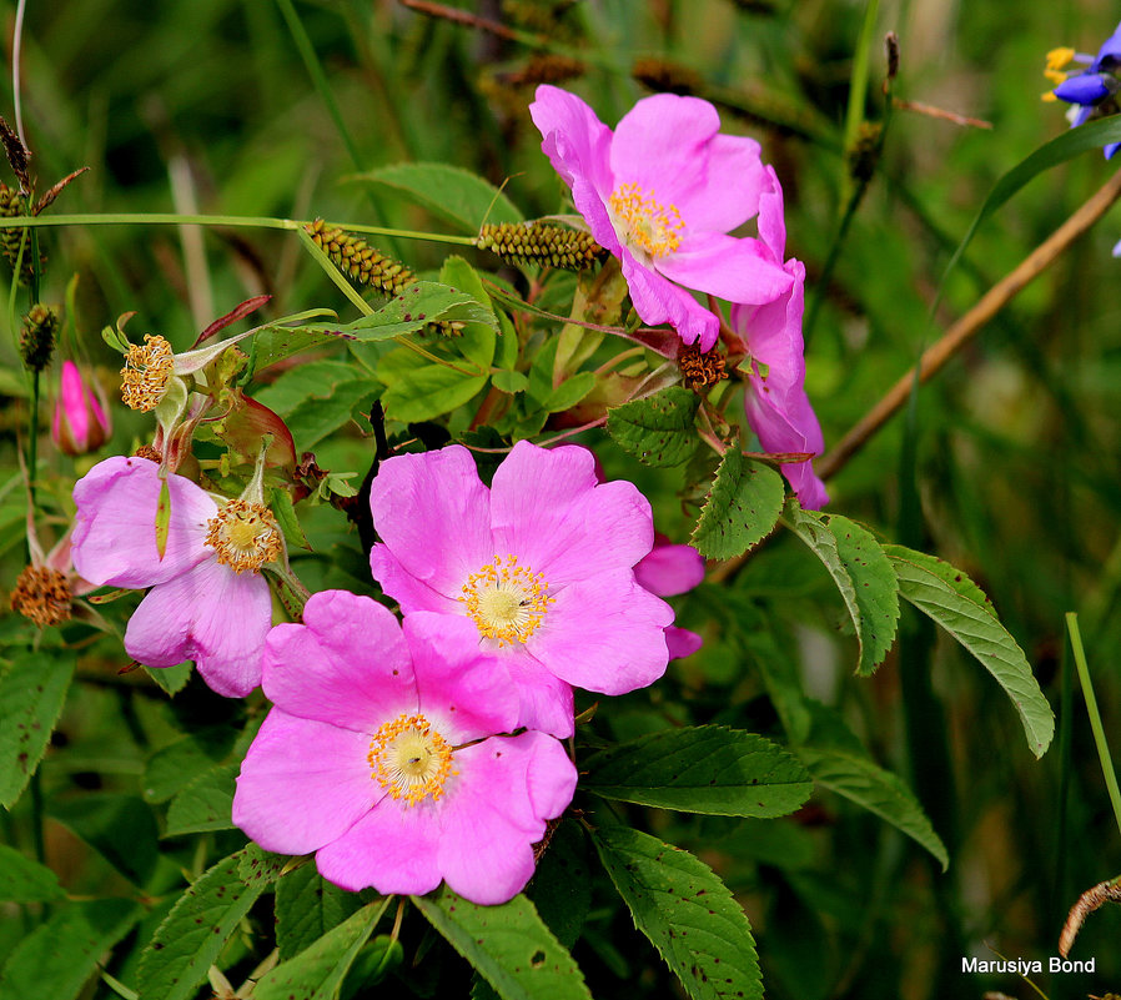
### Tell me how far into the scene the green catkin spike at [541, 245] sits, measured from the camera. I need it in centimeters. Round it. Number only.
27

### The pink flower on upper branch at [780, 362] is less than 20 cm from camera, true?
no

### What distance separates the green catkin spike at [541, 245] from the pink rose flower at [398, 755] (centimeters)? Round it. Number only.
9

